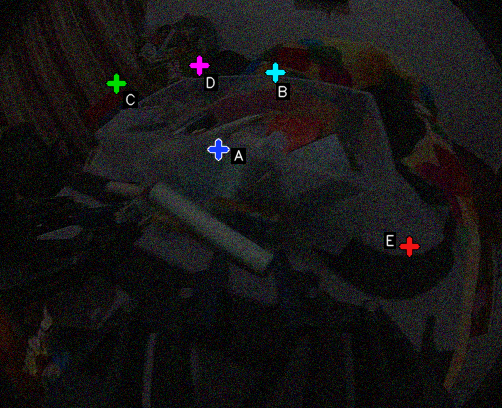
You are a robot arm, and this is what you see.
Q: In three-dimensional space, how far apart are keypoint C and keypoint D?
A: Approximately 78.3 centimeters
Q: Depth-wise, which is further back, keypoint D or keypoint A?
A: Keypoint D
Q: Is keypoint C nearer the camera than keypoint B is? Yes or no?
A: No
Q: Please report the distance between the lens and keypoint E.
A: Approximately 11.7 centimeters
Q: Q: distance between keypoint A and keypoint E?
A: Approximately 16.3 centimeters
